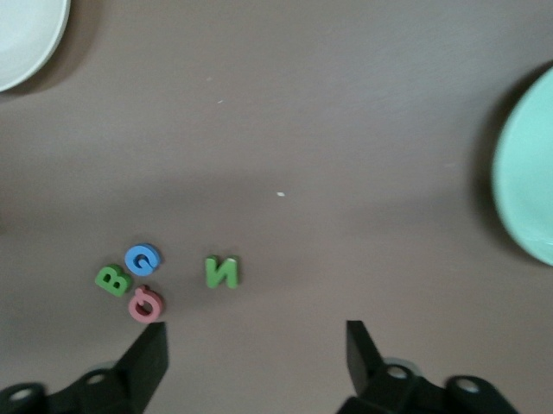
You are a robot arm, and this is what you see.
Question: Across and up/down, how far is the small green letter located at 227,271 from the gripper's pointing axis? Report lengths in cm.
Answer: left 3.8 cm; down 2.2 cm

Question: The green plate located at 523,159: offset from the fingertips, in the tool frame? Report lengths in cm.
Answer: right 23.3 cm; up 8.7 cm; forward 14.3 cm

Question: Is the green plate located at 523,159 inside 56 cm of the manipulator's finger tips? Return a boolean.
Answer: true

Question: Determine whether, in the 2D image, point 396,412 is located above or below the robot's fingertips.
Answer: below

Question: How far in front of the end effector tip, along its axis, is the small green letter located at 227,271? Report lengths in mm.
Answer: ~166 mm

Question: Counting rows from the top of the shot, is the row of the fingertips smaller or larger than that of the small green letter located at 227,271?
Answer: larger

